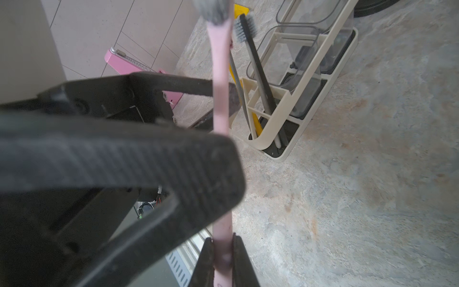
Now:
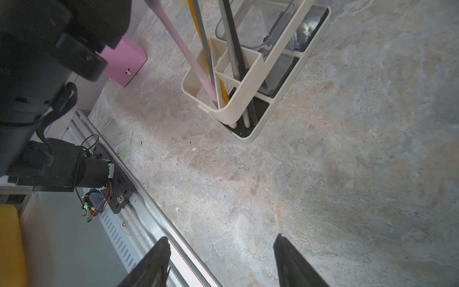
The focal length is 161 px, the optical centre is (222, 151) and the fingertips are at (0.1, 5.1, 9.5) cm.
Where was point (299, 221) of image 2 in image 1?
[337, 240]
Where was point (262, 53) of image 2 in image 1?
[289, 90]
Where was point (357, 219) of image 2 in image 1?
[404, 241]
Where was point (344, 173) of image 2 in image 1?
[385, 192]
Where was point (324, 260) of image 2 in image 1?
[368, 281]
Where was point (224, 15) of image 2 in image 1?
[252, 59]
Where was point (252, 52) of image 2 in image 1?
[279, 89]
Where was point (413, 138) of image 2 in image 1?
out of view
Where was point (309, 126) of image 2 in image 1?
[343, 145]
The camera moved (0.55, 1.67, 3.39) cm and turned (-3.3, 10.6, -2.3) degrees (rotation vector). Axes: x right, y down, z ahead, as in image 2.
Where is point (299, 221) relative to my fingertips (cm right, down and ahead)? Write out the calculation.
Same point in image 1: (337, 240)
Lens distortion: small
Corrected for the turn = (337, 240) rotated by (3.3, -10.6, 2.3) degrees = (292, 224)
Parallax in x = 292 - 299 = -7 px, too small to triangulate
Depth ≈ 22.2 cm
Right of the camera ≈ 10.7 cm
Down from the camera ≈ 8.9 cm
From the fingertips = (right, down, depth) - fingertips = (10.7, 8.9, 22.2) - (0.1, 5.1, 9.5) = (10.6, 3.8, 12.7) cm
If I closed now, would that point be between the fingertips? no
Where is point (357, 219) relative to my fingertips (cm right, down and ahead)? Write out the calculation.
Same point in image 1: (404, 241)
Lens distortion: small
Corrected for the turn = (404, 241) rotated by (3.3, -10.6, 2.3) degrees = (341, 222)
Parallax in x = 341 - 357 = -16 px
Pixels from centre = 341 - 222 = 119 px
Depth = (focal length · move right - pixels from centre · move ahead) / parallax = (161 · 0.55 - 119 · 3.39) / (-16) = (88.55 - 403.41) / (-16) = -314.86 / (-16) = 19.7 cm
Right of the camera ≈ 16.7 cm
Down from the camera ≈ 7.7 cm
From the fingertips = (right, down, depth) - fingertips = (16.7, 7.7, 19.7) - (0.1, 5.1, 9.5) = (16.6, 2.6, 10.2) cm
If I closed now, would that point be between the fingertips? no
